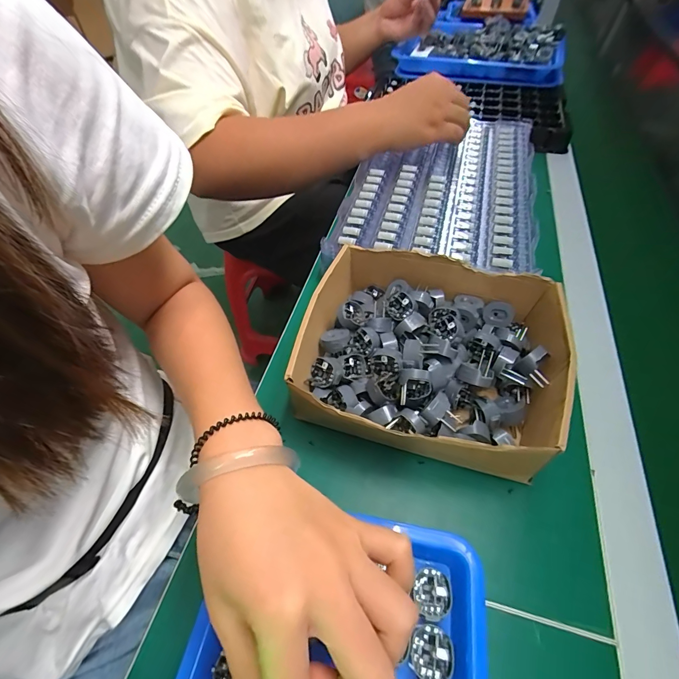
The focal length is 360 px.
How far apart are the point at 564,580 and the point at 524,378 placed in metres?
0.148

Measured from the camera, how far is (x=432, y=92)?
48.2cm

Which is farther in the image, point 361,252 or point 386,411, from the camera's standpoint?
point 361,252

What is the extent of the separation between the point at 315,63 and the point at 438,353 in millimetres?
575

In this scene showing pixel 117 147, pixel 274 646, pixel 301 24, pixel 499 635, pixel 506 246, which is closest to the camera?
pixel 274 646

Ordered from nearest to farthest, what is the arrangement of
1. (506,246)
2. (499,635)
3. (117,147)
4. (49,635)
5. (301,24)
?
1. (117,147)
2. (499,635)
3. (49,635)
4. (506,246)
5. (301,24)

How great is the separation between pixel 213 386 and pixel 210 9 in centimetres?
48.9

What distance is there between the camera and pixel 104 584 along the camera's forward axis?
27.1 cm

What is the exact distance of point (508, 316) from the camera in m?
0.344

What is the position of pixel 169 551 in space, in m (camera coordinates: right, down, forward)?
(-0.144, 0.179, 0.301)

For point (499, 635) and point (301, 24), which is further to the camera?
point (301, 24)

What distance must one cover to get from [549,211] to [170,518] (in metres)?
0.605

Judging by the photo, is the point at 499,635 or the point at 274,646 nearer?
the point at 274,646

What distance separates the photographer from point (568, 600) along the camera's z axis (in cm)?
24.2

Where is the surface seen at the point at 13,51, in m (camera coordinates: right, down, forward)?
(-0.120, -0.106, 0.131)

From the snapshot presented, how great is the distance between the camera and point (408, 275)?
377 millimetres

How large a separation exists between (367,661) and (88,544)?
0.703 ft

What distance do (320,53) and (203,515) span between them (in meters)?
0.719

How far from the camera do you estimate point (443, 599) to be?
234 mm

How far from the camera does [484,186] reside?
1.563ft

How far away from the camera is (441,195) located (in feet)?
1.507

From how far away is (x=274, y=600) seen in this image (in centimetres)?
13.9

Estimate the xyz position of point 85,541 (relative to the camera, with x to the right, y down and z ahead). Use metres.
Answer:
(-0.174, 0.139, 0.245)
